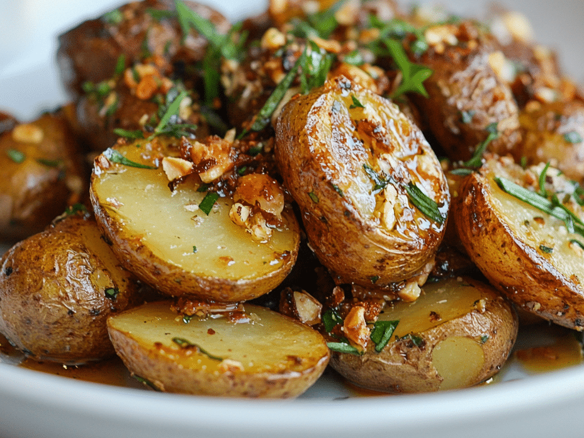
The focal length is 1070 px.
point <216, 188> range from camera - 10 inches.
the halved potato at <219, 352> depth - 9 inches.
the green herb garnish at <548, 207> camera depth - 10 inches.
the chopped nut at <356, 327> camera depth - 10 inches.
